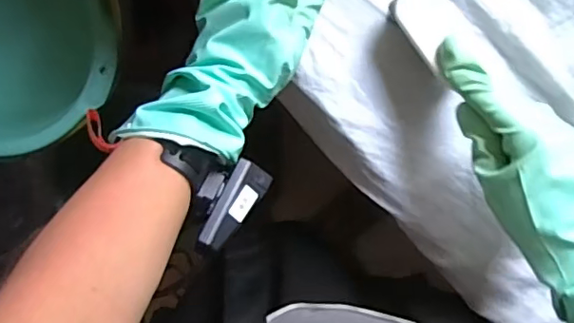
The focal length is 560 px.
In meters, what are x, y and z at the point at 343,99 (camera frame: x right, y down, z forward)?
(0.047, -0.054, 0.478)

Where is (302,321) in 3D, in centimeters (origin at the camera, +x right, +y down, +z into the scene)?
(1.0, 11.6, 43.6)

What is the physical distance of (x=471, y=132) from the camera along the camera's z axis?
1.353 ft

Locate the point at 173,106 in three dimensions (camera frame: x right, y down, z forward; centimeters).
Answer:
(-8.0, -3.9, 38.6)

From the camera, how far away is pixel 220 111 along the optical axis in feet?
1.25

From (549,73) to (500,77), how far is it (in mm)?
36

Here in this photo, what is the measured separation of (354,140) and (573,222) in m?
0.18

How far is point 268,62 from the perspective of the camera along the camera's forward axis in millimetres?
425

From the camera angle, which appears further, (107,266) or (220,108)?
(220,108)

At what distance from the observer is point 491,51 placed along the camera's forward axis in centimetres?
47.1

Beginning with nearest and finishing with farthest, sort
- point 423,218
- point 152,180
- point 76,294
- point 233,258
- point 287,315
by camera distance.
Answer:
point 76,294 → point 152,180 → point 287,315 → point 423,218 → point 233,258

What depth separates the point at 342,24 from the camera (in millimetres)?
465

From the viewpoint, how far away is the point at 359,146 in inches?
19.25

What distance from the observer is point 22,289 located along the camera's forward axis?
29.0 cm

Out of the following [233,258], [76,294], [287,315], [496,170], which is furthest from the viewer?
[233,258]

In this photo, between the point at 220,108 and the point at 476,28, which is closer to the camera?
the point at 220,108

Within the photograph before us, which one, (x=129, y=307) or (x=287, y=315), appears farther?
(x=287, y=315)

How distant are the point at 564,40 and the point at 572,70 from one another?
26mm

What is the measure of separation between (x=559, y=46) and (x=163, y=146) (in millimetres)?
323

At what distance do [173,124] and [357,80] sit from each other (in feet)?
0.56

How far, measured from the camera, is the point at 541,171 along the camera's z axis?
1.202 feet

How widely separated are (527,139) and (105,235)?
267 millimetres

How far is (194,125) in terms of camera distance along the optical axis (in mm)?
385
